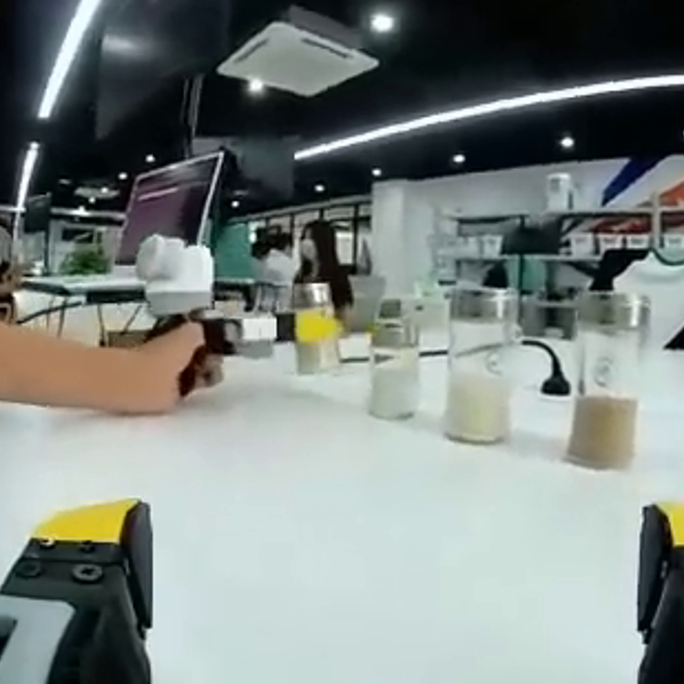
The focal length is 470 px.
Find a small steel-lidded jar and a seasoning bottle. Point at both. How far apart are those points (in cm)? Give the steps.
Small steel-lidded jar: at (319, 333), depth ≈ 42.5 cm
Seasoning bottle: at (481, 313), depth ≈ 34.7 cm
Offset across the image ≈ 13.5 cm
Depth offset = 42.5 - 34.7 = 7.8 cm
Total distance = √(offset across the image² + depth offset²) = √(13.5² + 7.8²) = 15.6 cm
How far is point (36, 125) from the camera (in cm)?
402.3
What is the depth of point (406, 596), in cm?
16.0
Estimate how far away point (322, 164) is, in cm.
594.8
